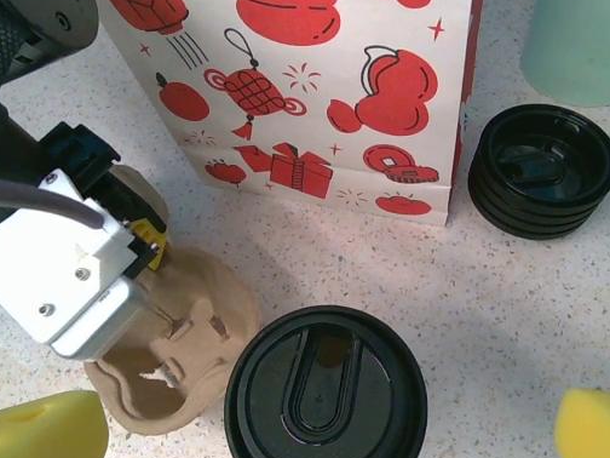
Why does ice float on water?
Ice floats because it is less dense than liquid water.
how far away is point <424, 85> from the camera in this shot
24.4 centimetres
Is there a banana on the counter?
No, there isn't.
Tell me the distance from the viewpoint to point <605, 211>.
34.1 centimetres
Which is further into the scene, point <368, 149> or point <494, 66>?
point <494, 66>
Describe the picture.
A robot gripper reaches toward a brown molded cup carrier on a speckled countertop, with black lids and a red-and-white printed bag nearby.
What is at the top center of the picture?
It is a white paper bag printed with red festive drawings.
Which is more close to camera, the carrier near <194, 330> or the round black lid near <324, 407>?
the round black lid
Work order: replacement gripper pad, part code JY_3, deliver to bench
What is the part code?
JY_3
